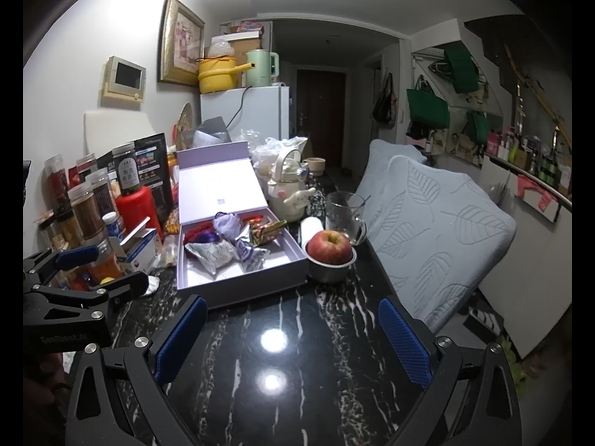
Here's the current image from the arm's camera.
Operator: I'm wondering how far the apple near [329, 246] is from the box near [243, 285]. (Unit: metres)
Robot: 0.153
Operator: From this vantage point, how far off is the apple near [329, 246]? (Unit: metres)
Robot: 0.342
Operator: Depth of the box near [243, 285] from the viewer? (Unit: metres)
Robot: 0.324
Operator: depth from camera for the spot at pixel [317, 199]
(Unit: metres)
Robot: 0.717
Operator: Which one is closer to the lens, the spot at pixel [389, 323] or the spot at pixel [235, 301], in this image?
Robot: spot at pixel [389, 323]
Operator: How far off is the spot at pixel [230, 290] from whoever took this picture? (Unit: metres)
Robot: 0.320
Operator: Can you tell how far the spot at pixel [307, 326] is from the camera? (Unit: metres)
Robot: 0.300
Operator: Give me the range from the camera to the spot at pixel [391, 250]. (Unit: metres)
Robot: 0.536
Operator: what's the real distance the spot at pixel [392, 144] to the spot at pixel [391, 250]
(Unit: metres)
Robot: 0.641
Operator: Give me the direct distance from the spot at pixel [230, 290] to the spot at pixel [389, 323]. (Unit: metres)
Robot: 0.270
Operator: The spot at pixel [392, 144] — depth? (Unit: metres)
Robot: 0.893
